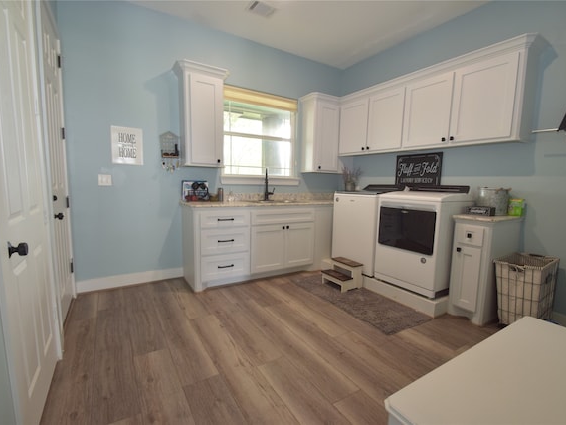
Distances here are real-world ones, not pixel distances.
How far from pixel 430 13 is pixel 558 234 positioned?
2.46 meters

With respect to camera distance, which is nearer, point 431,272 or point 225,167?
point 431,272

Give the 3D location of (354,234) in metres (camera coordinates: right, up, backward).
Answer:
(0.84, -0.25, -3.22)

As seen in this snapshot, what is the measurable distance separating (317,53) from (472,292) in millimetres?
3453

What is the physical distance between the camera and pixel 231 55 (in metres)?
3.44

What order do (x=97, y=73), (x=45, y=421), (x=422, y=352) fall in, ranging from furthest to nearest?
(x=97, y=73)
(x=422, y=352)
(x=45, y=421)

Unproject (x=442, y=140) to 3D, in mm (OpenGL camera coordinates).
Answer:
(1610, 724, -2774)

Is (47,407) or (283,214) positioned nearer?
(47,407)

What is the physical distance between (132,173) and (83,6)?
159 cm

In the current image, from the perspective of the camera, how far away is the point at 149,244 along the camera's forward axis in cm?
316

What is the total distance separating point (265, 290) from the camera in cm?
300

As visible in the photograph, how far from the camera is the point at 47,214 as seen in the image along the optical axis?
1.73 meters

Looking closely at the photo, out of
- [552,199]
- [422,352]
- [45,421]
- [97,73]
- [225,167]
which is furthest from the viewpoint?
[225,167]

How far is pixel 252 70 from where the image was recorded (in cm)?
359

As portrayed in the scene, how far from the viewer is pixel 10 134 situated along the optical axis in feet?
3.86

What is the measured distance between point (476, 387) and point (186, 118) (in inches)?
122

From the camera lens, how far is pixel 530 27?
7.85 ft

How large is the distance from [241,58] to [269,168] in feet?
4.67

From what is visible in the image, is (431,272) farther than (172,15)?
No

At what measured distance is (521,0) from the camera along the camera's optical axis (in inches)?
95.4

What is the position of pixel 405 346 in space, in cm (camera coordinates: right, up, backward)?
(88, -97, -198)

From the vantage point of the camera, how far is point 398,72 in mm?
3504

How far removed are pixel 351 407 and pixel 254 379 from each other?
1.87 ft
